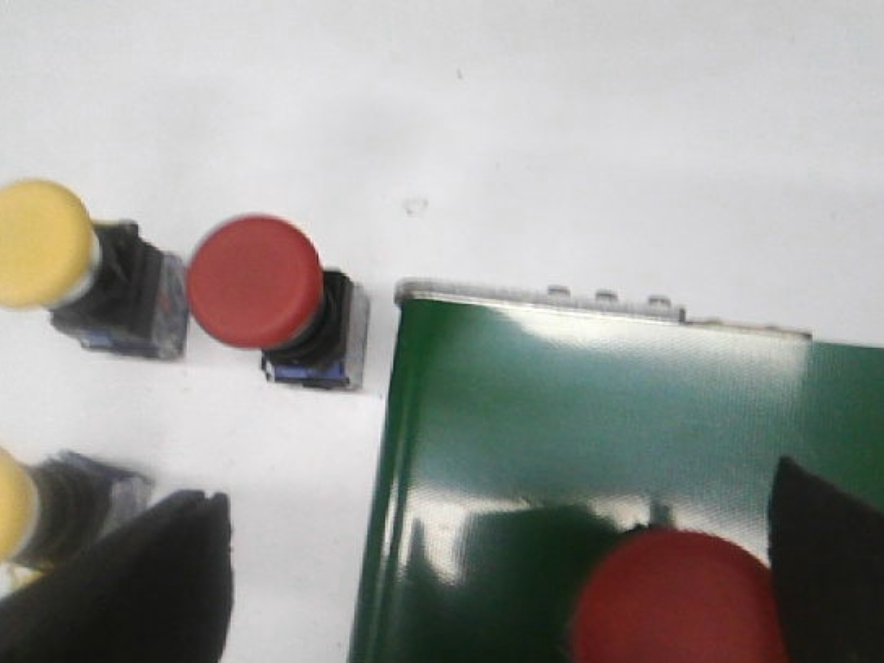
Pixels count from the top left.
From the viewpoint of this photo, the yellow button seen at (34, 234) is 23.0 centimetres away.
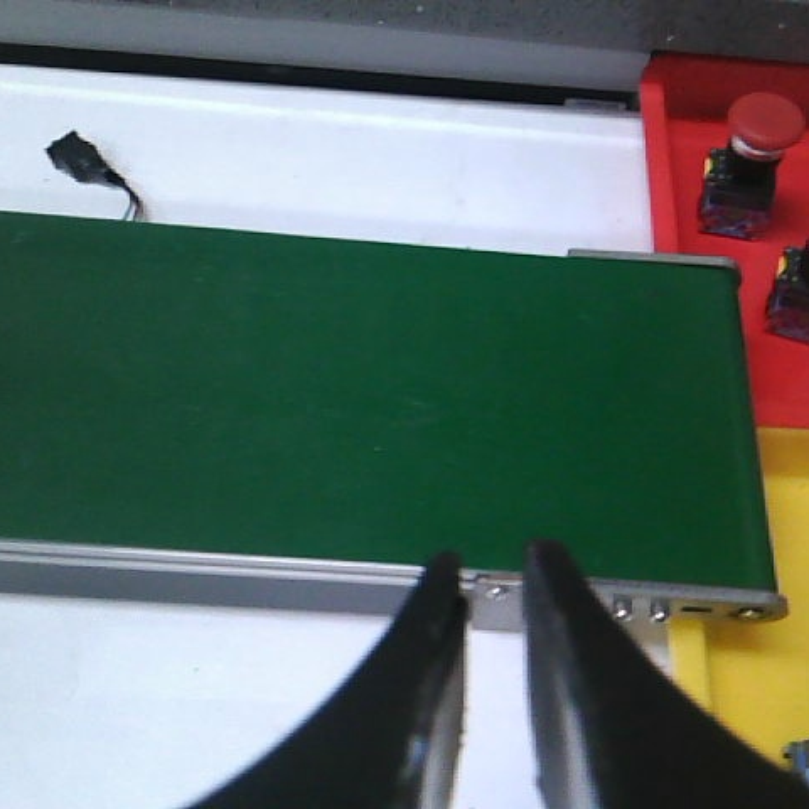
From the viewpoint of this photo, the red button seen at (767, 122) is 40.9 centimetres away.
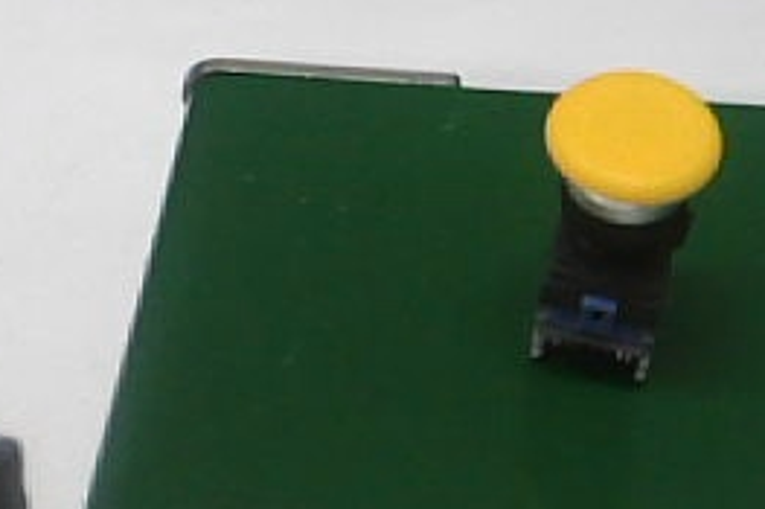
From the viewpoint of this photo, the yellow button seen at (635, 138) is 30.7 centimetres away.
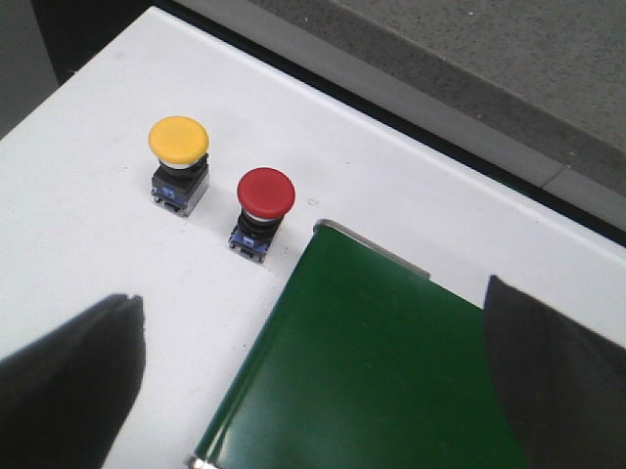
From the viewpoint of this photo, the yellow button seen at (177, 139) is 31.4 centimetres away.
